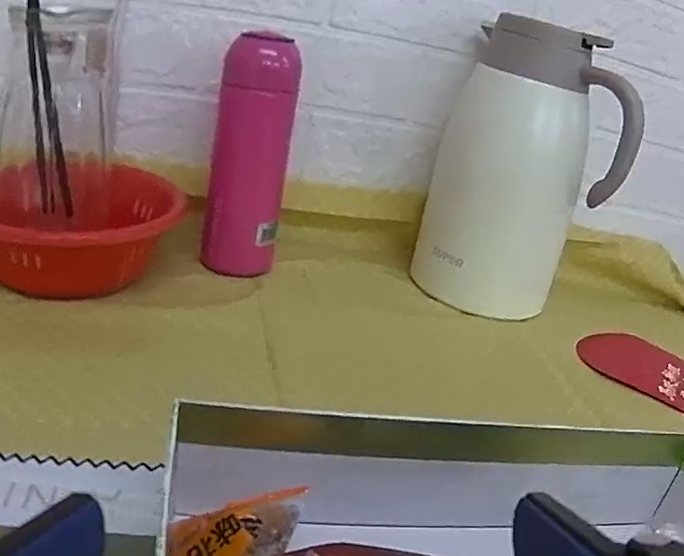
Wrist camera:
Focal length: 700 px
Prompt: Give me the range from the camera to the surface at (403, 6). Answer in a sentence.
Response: The surface at (403, 6) sits about 60.4cm away.

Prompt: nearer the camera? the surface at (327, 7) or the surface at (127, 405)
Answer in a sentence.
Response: The surface at (127, 405) is closer.

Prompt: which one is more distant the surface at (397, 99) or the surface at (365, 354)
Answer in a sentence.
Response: I think the surface at (397, 99).

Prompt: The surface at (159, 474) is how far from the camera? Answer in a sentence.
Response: I'd say 34.3cm.

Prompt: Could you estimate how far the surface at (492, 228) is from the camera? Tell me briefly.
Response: 58.3cm.

